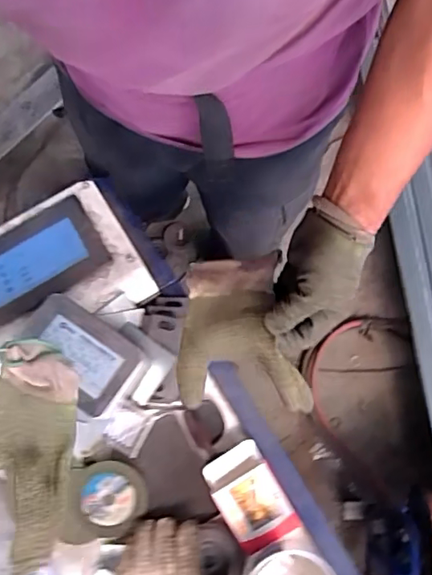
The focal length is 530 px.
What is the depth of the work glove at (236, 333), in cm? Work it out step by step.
Edge pixels: (196, 262), (196, 407)
Real size ≈ 16.4 cm
Size in pixels = 407 − 262 = 145 px
Depth = focal length × real size / size in pixels = 530 × 16.4 / 145 = 59.9 cm
